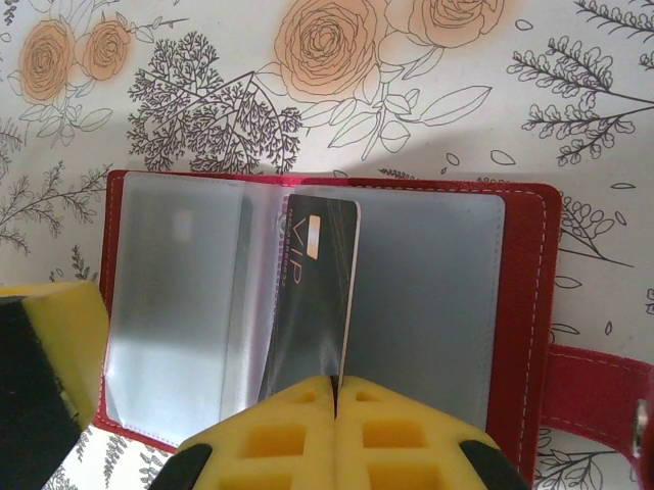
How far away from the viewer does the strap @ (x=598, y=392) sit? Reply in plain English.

The estimated depth of the strap @ (x=598, y=392) from the camera is 9.7 centimetres.

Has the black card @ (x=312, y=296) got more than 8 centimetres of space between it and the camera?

Yes

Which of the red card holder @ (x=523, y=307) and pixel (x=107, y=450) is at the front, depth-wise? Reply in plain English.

The red card holder @ (x=523, y=307) and pixel (x=107, y=450) differ in depth, and the closer of them is the red card holder @ (x=523, y=307).

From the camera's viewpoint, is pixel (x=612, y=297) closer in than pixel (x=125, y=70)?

Yes

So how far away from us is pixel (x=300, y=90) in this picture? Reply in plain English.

From the viewpoint of this photo, pixel (x=300, y=90) is 13.5 centimetres away.

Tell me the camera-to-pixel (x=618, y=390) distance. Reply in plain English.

In camera coordinates, pixel (x=618, y=390) has a depth of 9.5 centimetres.

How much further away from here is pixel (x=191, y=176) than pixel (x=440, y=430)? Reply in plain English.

Measured from the camera, pixel (x=191, y=176) sits behind pixel (x=440, y=430) by 8.6 centimetres.

